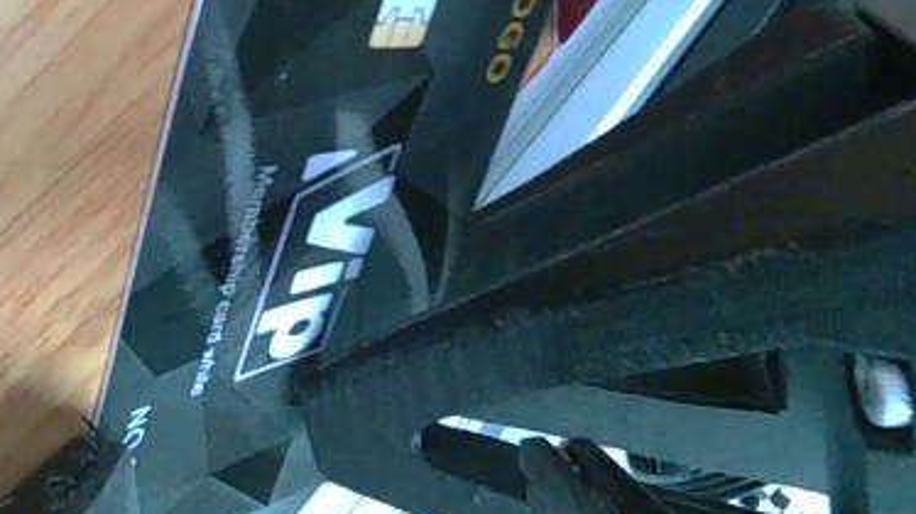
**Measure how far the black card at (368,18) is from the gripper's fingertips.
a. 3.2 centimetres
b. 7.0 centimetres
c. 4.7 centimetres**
c

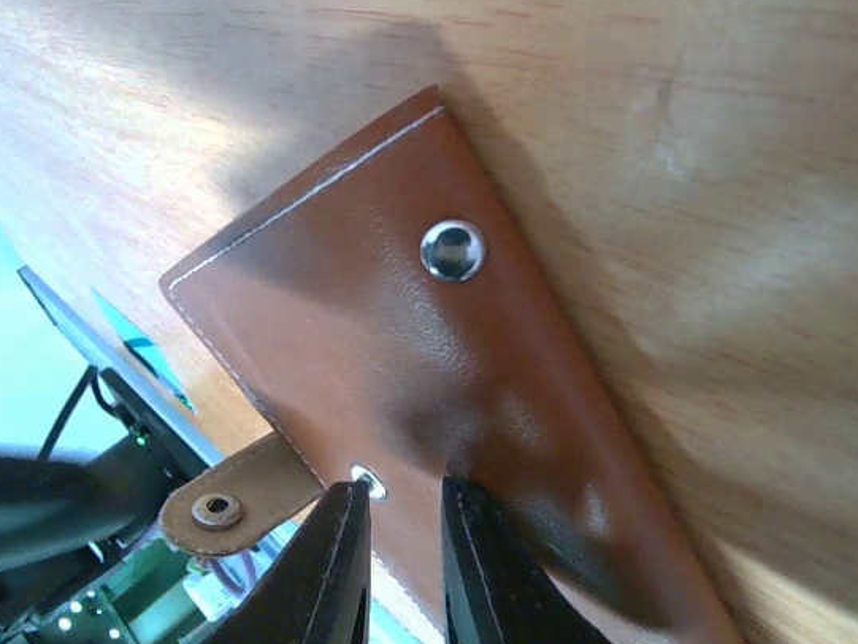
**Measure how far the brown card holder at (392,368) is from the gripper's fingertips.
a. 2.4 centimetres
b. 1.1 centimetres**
a

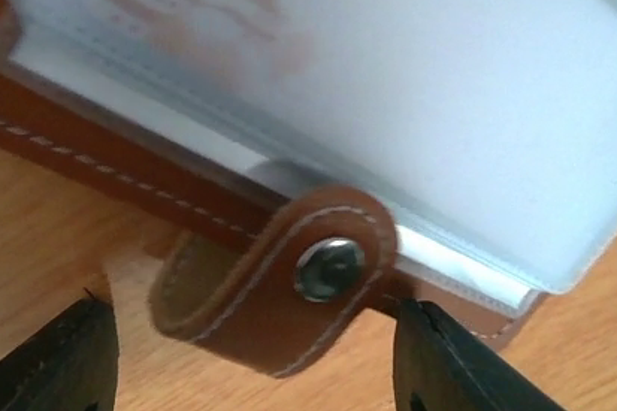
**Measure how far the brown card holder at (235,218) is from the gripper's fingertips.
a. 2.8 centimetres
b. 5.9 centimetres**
a

